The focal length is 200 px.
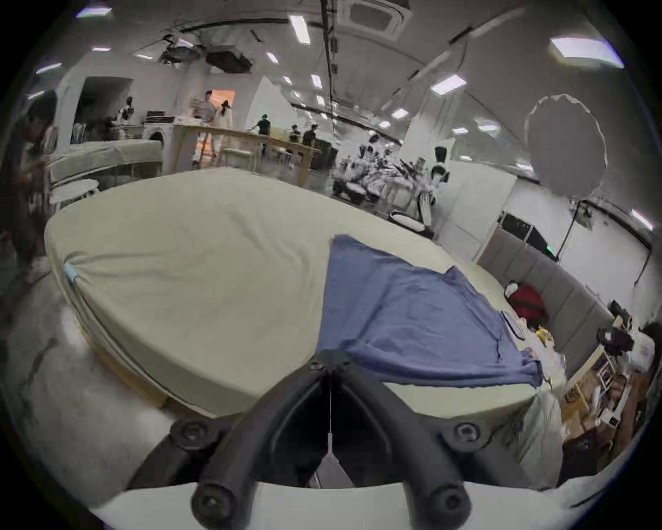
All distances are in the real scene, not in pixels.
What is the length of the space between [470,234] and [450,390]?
321.1 centimetres

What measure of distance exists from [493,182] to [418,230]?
1584mm

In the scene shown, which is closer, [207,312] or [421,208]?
[207,312]

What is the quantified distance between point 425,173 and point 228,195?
266.9cm

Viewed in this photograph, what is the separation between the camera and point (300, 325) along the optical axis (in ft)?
0.860

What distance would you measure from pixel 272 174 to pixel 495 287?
15.101 ft

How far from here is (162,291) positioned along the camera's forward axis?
206 mm

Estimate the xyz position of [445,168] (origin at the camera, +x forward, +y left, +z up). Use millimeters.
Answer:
(2150, -1550, 1306)

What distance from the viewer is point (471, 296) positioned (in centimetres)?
57.2

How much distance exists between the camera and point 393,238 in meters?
0.885

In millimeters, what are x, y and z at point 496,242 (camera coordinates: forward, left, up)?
(1098, -1213, 170)

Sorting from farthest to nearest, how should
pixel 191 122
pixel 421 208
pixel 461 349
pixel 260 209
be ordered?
pixel 421 208 → pixel 191 122 → pixel 260 209 → pixel 461 349

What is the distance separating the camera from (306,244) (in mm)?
489

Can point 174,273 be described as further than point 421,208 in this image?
No

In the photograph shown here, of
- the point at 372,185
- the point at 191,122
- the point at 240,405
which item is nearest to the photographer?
the point at 240,405

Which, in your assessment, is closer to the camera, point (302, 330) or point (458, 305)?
point (302, 330)

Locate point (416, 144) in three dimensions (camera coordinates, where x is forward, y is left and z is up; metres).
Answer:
(4.870, -2.583, 3.671)

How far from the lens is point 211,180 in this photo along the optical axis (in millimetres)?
738

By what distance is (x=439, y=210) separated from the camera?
339.4cm

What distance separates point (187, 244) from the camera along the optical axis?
312mm

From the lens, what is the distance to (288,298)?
29.8 centimetres

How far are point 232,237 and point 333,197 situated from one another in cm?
373.5

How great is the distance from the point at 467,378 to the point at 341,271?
33.3 centimetres
